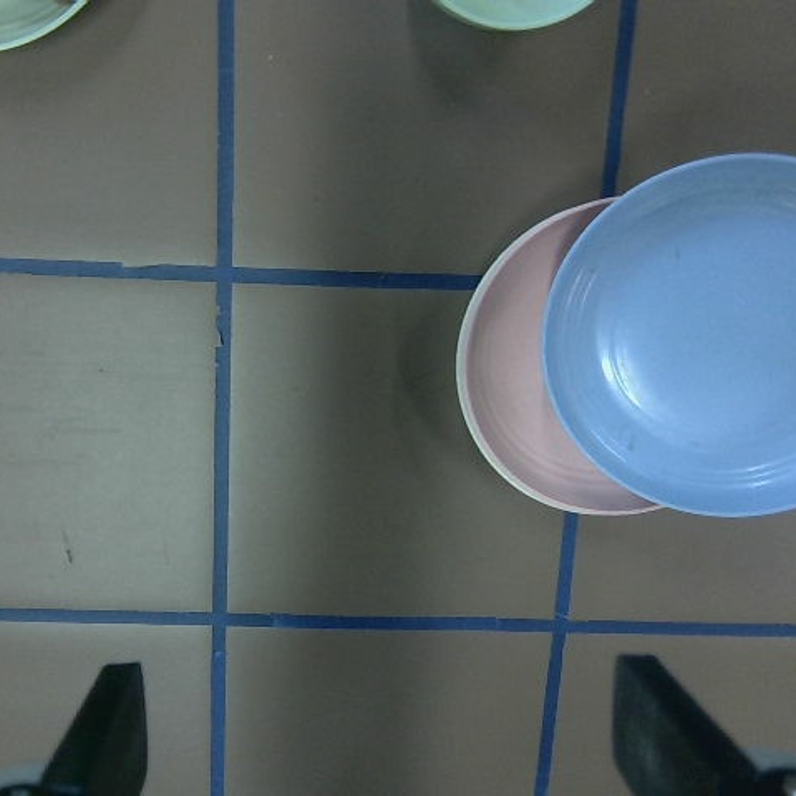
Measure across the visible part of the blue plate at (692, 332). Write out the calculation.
Real span: about 20.9 cm
Edge pixels: (691, 163), (691, 511)
Span in the image = 511 - 163 = 348 px
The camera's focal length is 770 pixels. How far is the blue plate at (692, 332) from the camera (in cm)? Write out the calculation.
Distance = focal length * real span / span in the image = 770 * 20.9 / 348 = 46.2 cm
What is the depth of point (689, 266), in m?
0.487
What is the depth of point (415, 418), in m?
0.514
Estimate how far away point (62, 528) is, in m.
0.520
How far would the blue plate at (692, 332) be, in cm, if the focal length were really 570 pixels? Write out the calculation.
Distance = focal length * real span / span in the image = 570 * 20.9 / 348 = 34.2 cm
